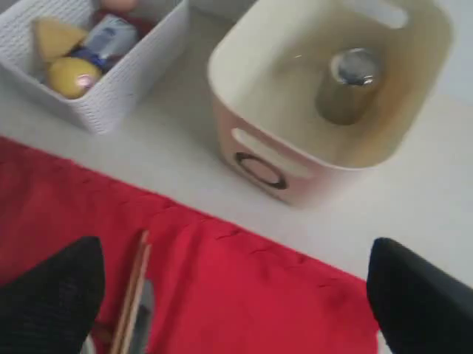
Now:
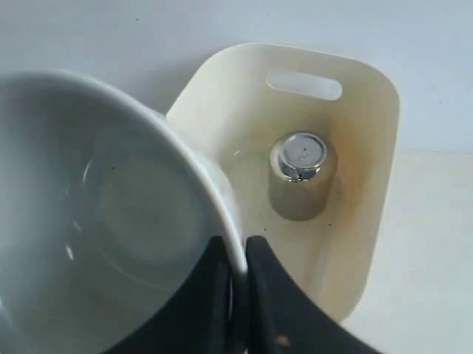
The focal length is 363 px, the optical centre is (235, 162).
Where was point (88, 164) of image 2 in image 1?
out of view
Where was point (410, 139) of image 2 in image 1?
[443, 84]
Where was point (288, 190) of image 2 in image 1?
[338, 92]
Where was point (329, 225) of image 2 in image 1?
[358, 133]
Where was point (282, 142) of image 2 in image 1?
[343, 52]
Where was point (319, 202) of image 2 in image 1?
[357, 111]
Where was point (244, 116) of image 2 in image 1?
[313, 26]
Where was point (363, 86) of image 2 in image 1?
[426, 20]
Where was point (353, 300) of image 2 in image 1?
[383, 156]
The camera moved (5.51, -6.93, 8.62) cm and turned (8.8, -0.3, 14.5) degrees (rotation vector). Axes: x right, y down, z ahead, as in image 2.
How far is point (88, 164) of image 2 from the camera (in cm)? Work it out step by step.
Match in image 1: out of view, so can't triangulate
Estimated depth ~ 14.3 cm
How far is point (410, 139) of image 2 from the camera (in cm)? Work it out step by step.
Match in image 1: (443, 84)
Lens distortion: small
Corrected for the turn = (443, 84) rotated by (-8.8, 0.3, -14.5) degrees = (420, 92)
Disparity in y = 92 - 139 = -47 px
Pixels from centre = 92 - 162 = -70 px
Depth = (focal length * move down - pixels from centre * move ahead) / disparity = (363 * (-6.93) - (-70) * 8.62) / (-47) = (-2515.59 - (-603.4)) / (-47) = -1912.19 / (-47) = 40.7 cm
